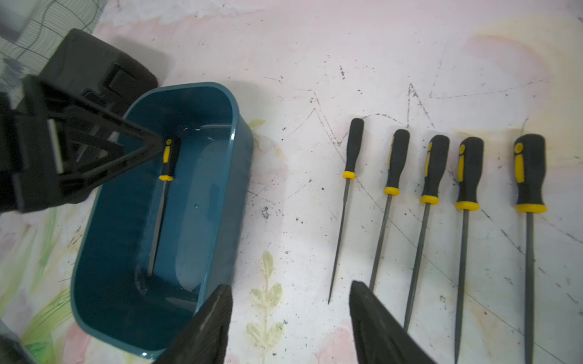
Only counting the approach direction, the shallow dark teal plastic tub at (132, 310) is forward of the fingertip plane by 7.7 cm.
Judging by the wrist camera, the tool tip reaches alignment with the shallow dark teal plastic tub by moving down.
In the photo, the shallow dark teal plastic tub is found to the left of the gripper.
